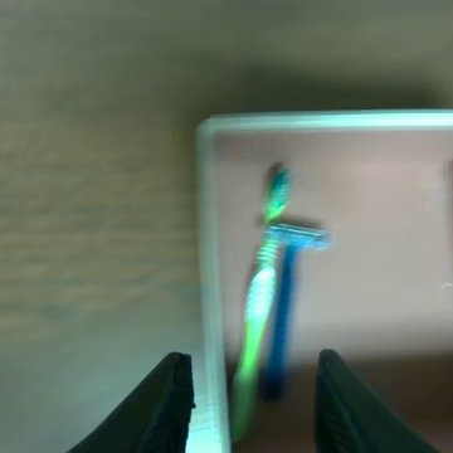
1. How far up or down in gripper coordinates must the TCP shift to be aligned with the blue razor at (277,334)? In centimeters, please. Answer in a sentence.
The TCP, moving up or down in gripper coordinates to center on the blue razor at (277,334), needs to go 11.6cm down.
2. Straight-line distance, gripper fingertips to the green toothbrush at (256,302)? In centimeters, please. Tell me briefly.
Around 18.0cm, I'd say.
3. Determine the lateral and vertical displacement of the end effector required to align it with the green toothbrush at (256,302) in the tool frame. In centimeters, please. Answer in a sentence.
It's 0.9cm right and 9.4cm down in the gripper's frame.
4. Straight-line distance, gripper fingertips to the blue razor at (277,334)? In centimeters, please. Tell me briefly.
Around 18.9cm, I'd say.
